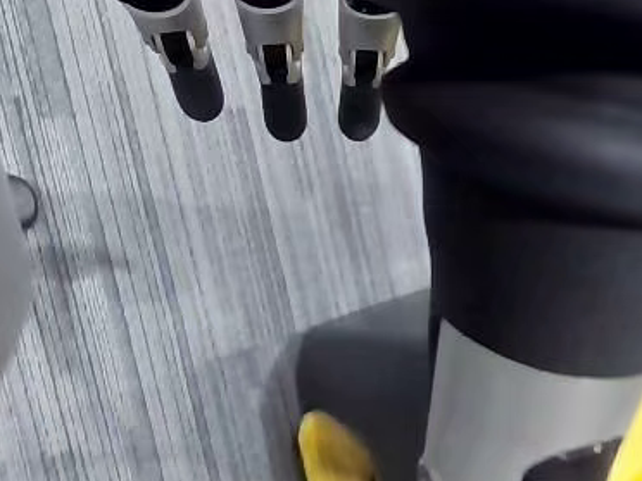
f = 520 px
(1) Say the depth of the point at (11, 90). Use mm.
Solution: 493mm
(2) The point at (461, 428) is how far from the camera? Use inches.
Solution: 3.4in
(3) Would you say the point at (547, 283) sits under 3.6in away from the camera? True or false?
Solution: True
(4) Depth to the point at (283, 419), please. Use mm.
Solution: 576mm
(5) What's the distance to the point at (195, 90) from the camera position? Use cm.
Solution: 16.4cm
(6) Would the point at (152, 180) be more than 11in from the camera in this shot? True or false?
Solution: True
